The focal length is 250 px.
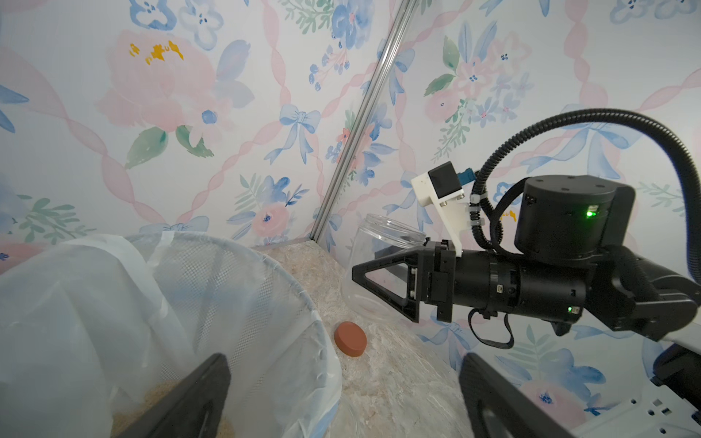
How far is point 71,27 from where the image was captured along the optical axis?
324 millimetres

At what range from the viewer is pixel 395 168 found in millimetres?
804

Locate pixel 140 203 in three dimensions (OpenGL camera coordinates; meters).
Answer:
(-0.408, 0.036, -0.486)

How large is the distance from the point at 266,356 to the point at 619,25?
853mm

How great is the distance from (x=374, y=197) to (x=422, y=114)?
286 mm

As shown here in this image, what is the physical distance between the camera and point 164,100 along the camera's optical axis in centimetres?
43.3

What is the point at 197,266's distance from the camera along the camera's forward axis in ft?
0.959

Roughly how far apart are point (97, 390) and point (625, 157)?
2.938 feet

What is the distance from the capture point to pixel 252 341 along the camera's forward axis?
0.308 metres

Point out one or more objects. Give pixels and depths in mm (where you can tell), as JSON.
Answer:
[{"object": "red lid", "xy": [350, 338], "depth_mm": 590}, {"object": "empty jar", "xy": [382, 246]}]

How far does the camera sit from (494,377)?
0.078m

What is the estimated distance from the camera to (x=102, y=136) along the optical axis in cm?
39.7

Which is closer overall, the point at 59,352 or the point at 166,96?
the point at 59,352

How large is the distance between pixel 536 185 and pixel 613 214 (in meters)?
0.050

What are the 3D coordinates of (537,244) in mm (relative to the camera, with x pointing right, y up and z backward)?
(165, -17, -210)

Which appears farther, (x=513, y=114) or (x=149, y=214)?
(x=513, y=114)

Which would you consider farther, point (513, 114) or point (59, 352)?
point (513, 114)

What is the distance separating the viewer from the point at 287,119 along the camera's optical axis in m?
0.641
